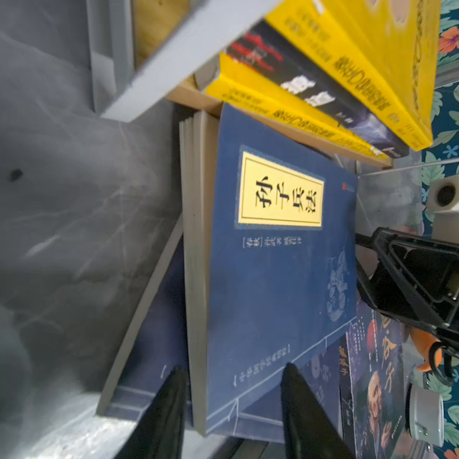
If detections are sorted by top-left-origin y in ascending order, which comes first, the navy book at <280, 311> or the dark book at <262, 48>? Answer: the dark book
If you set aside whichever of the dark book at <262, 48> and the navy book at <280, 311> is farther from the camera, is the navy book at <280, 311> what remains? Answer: no
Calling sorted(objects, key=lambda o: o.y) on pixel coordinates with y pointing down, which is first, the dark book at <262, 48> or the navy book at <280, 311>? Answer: the dark book
